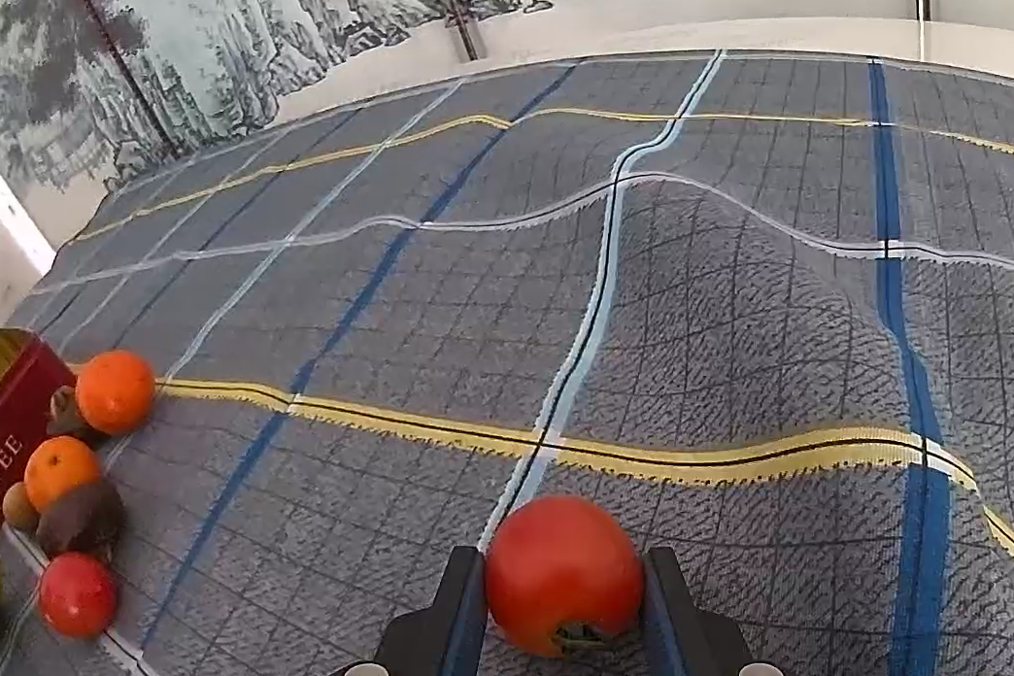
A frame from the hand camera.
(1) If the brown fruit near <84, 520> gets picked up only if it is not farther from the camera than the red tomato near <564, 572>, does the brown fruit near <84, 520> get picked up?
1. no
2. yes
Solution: 1
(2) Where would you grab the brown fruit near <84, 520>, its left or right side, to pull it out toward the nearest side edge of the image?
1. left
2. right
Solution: 1
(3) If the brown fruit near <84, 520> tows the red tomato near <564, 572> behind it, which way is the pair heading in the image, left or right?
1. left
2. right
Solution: 1
